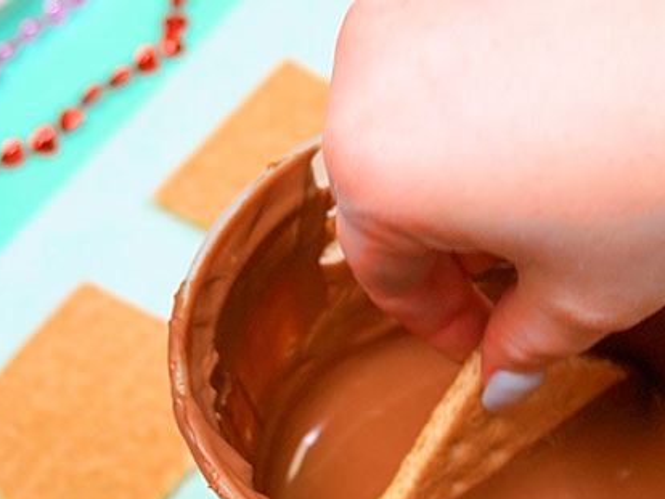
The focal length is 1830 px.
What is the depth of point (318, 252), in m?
0.379
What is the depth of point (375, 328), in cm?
40.6
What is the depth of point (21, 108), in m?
0.534
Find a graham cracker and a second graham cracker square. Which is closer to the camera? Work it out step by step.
Graham cracker: pixel (473, 446), depth ≈ 36.4 cm
Second graham cracker square: pixel (248, 143), depth ≈ 51.1 cm
Depths: 36.4 < 51.1
Closer: graham cracker
